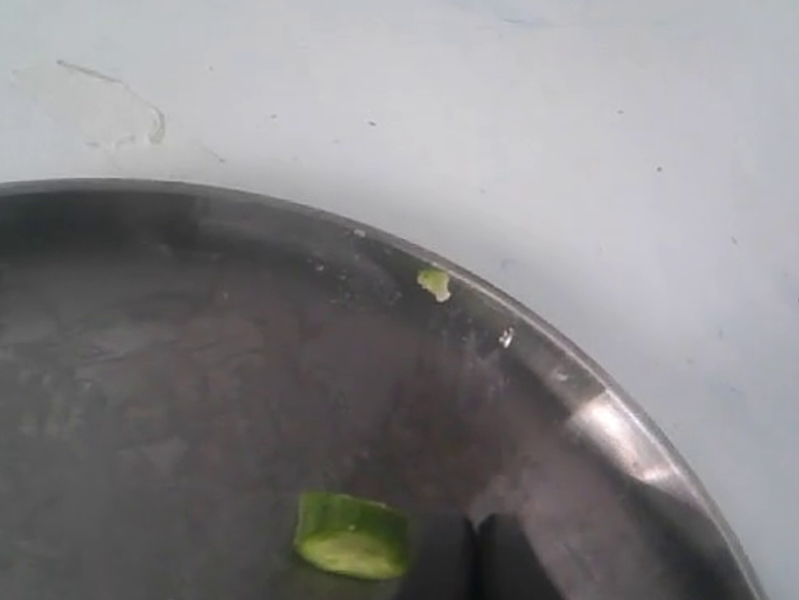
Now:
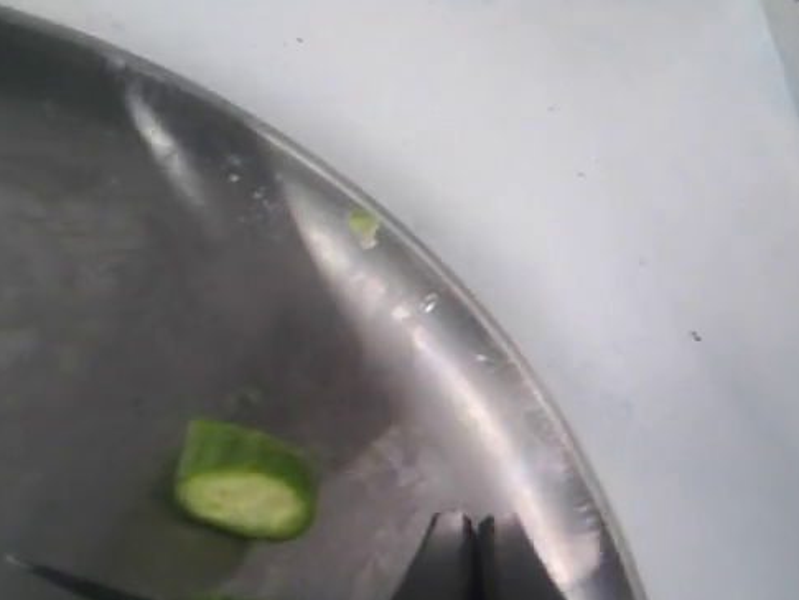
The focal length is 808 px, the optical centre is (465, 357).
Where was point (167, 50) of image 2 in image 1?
[262, 171]
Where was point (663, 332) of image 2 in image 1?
[768, 307]
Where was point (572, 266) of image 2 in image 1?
[662, 265]
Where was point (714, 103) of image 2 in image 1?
[796, 51]
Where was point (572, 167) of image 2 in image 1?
[648, 165]
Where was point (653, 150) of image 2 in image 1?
[733, 123]
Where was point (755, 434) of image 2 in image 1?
out of view
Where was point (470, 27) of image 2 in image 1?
[526, 58]
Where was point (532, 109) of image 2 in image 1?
[600, 120]
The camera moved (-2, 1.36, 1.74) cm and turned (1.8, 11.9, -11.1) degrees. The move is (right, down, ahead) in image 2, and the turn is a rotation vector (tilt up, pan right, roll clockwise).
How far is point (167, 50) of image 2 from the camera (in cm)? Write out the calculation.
Same point in image 1: (262, 171)
Lens distortion: small
Without the rotation = (262, 171) rotated by (-1.8, -11.9, 11.1) degrees = (116, 130)
Shift in y = 130 - 50 = 80 px
Pixels from centre = 130 - 357 = -227 px
Depth = (focal length * move down - pixels from centre * move ahead) / shift = (808 * 1.36 - (-227) * 1.74) / 80 = (1098.88 - (-394.98)) / 80 = 1493.86 / 80 = 18.7 cm
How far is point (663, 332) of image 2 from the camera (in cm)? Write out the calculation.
Same point in image 1: (768, 307)
Lens distortion: small
Without the rotation = (768, 307) rotated by (-1.8, -11.9, 11.1) degrees = (590, 375)
Shift in x = 590 - 663 = -73 px
Pixels from centre = 590 - 465 = 125 px
Depth = (focal length * move right - pixels from centre * move ahead) / shift = (808 * (-2) - 125 * 1.74) / (-73) = (-1616 - 217.5) / (-73) = -1833.5 / (-73) = 25.1 cm
